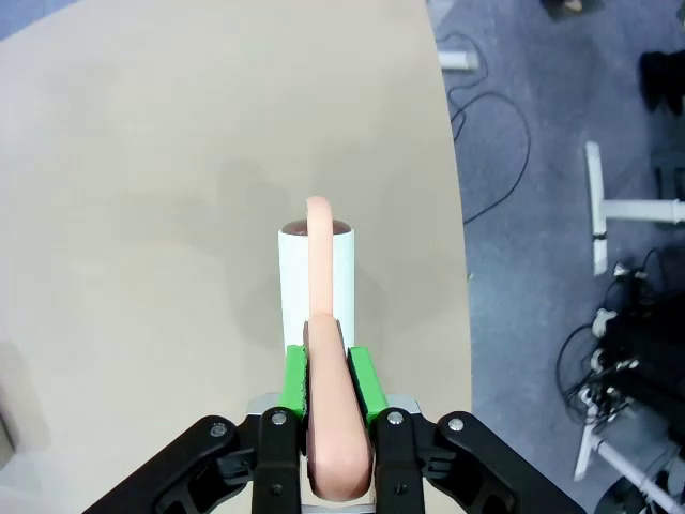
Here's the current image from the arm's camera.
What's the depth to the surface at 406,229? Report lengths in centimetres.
Approximately 30.5 centimetres.
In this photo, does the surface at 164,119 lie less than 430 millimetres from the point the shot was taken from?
yep
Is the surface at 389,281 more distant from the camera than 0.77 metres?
nope
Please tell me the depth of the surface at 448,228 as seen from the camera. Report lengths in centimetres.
Its depth is about 30.8 centimetres.
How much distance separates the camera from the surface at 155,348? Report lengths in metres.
About 0.302 metres.
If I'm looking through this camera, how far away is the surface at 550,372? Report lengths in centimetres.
It's roughly 119.4 centimetres from the lens.
